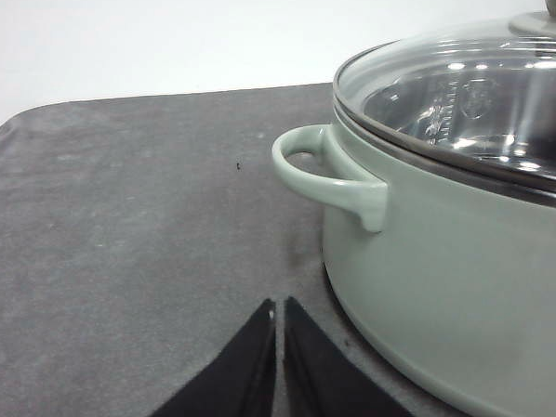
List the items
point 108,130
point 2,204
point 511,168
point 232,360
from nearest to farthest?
point 232,360 < point 511,168 < point 2,204 < point 108,130

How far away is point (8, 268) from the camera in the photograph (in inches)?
13.76

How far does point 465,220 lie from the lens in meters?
0.154

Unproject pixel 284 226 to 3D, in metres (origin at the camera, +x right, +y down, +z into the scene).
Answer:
(0.005, 0.016, 0.376)

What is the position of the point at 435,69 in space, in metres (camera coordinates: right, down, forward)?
(0.115, -0.102, 0.309)

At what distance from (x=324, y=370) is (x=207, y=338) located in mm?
204

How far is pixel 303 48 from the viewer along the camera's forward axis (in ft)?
2.275

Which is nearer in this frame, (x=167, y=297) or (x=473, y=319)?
(x=473, y=319)

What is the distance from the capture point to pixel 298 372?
0.089m

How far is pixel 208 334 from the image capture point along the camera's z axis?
278 mm

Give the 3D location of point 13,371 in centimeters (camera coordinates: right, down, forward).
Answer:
(-16.3, 10.1, 26.3)

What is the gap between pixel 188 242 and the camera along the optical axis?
1.194 feet

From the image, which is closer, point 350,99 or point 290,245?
point 350,99

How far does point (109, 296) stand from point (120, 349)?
0.177 ft

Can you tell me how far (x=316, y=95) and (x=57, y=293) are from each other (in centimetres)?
49.4

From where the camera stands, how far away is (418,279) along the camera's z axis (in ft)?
0.594

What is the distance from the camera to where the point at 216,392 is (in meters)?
0.078

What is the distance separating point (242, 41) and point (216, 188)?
0.342 m

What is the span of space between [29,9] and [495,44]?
0.644 m

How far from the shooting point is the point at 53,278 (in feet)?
1.100

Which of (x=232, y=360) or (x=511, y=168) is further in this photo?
(x=511, y=168)

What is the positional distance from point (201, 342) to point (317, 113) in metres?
0.422

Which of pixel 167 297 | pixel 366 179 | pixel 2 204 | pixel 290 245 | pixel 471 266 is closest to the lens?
pixel 471 266
